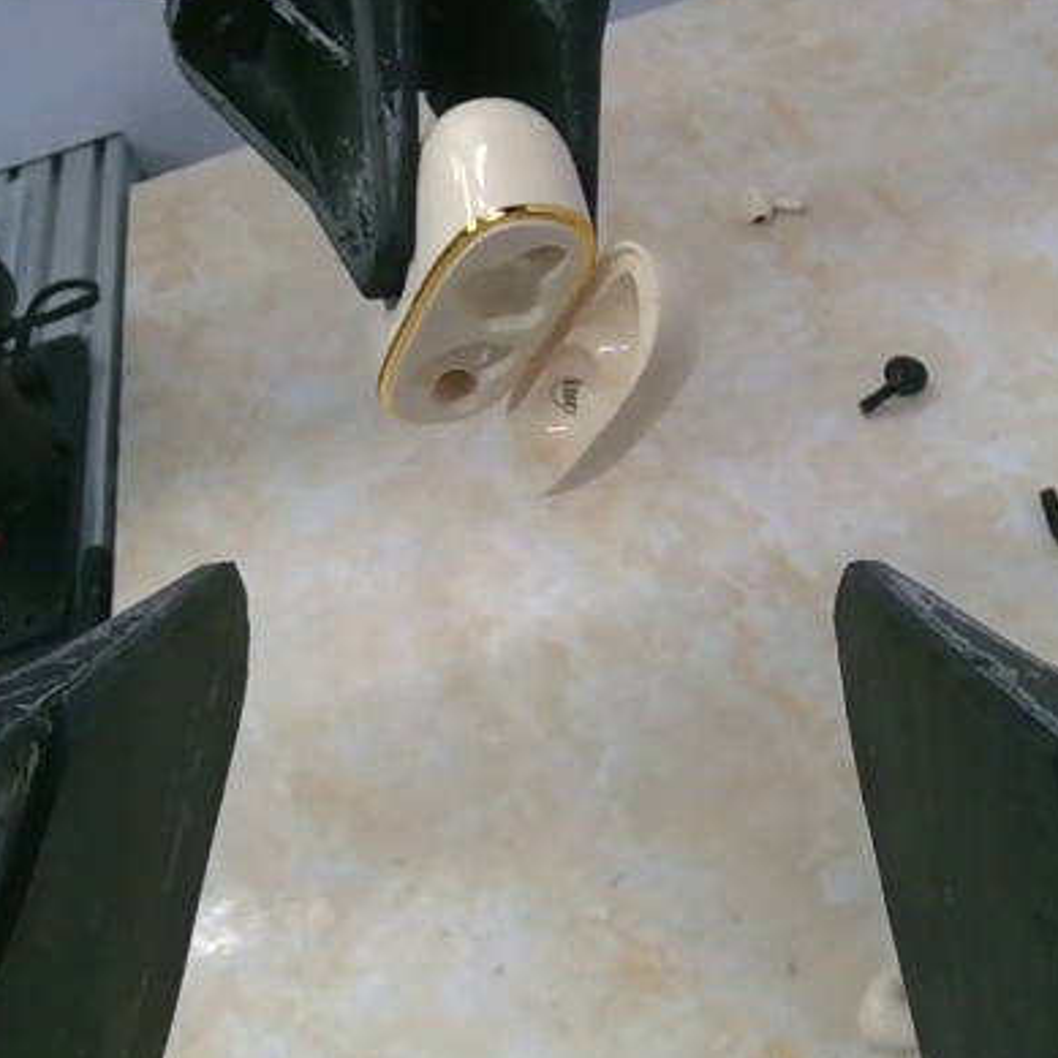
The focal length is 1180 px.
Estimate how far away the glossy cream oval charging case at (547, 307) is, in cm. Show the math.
Actual size ≈ 4.2 cm
Opposite edges: (418, 240), (683, 377)
Size in pixels = √((683 - 418)² + (377 - 240)²) = 298 px
Distance from the camera = focal length × actual size / size in pixels = 1180 × 4.2 / 298 = 16.6 cm
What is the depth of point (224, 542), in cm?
51.7
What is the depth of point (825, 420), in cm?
48.7
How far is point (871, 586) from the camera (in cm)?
13.4
